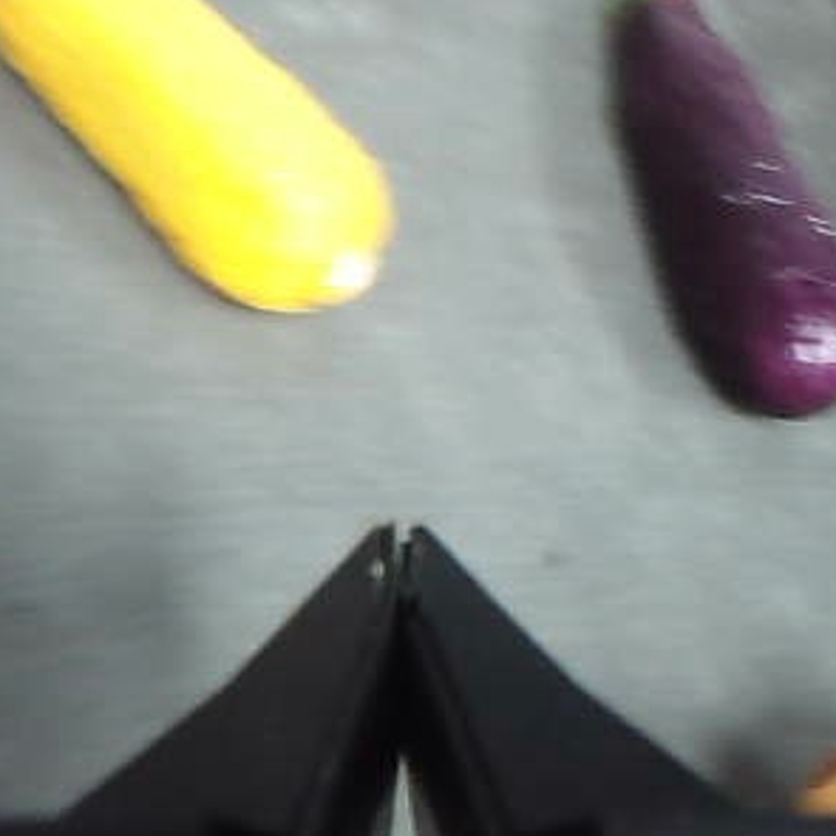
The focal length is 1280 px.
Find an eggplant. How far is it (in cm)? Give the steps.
Location: (752, 259)
Endpoints: (647, 232), (785, 154)
Size in the image = √((785 − 647)² + (232 − 154)²) = 159 px
True size ≈ 4.3 cm
Depth = focal length × true size ÷ size in the image = 1280 × 4.3 ÷ 159 = 34.6 cm
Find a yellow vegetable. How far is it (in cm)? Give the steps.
Location: (242, 168)
Endpoints: (93, 154), (225, 21)
Size in the image = √((225 − 93)² + (154 − 21)²) = 187 px
True size ≈ 4.5 cm
Depth = focal length × true size ÷ size in the image = 1280 × 4.5 ÷ 187 = 30.8 cm
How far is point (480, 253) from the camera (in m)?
0.344
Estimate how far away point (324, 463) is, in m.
0.288
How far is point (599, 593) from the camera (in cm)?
29.5
